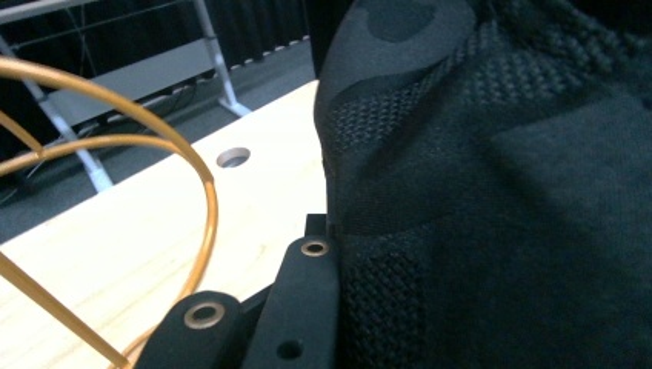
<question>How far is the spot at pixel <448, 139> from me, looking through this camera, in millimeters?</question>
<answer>Looks like 64 millimeters.</answer>
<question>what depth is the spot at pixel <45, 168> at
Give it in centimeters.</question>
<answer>The spot at pixel <45, 168> sits about 166.2 centimeters away.</answer>
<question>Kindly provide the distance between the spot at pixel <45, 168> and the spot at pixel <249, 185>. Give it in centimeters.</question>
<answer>Straight line: 180.2 centimeters.</answer>
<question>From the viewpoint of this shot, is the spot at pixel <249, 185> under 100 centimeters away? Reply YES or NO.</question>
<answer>YES</answer>
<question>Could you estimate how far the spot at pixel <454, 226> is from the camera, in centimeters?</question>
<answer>Around 6.1 centimeters.</answer>
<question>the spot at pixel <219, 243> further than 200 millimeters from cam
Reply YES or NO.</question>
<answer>YES</answer>
